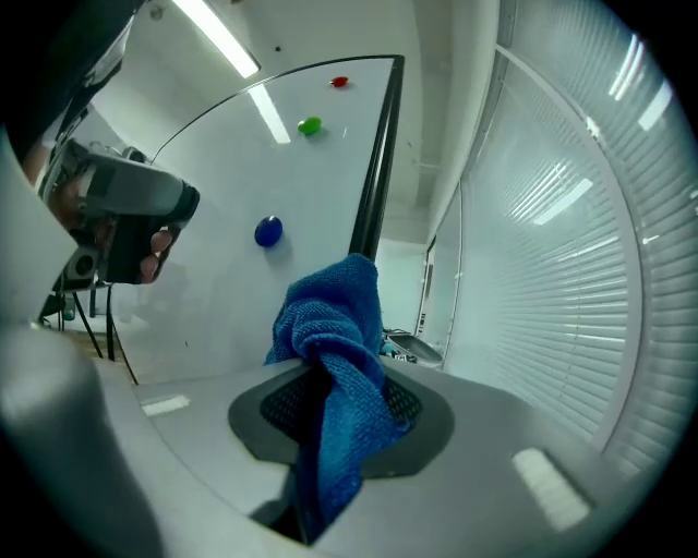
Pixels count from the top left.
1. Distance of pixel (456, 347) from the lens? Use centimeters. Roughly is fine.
Roughly 102cm.
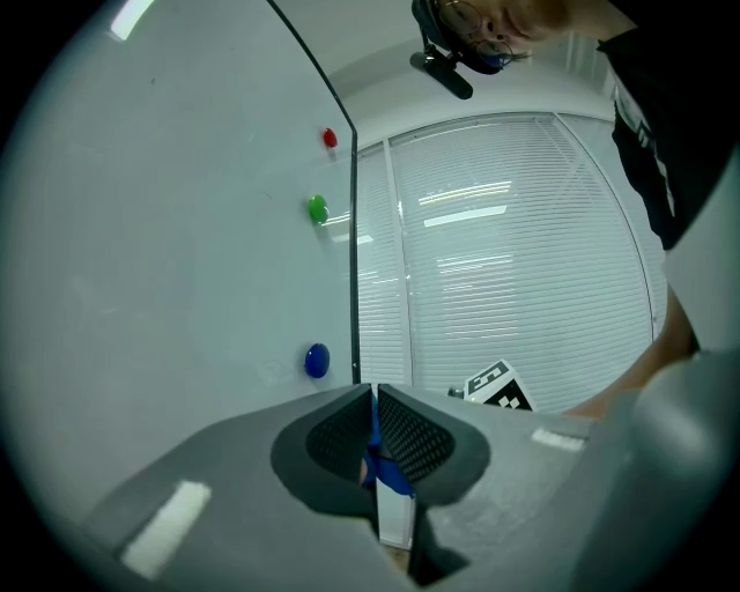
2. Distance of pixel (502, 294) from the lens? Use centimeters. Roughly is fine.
Roughly 54cm.
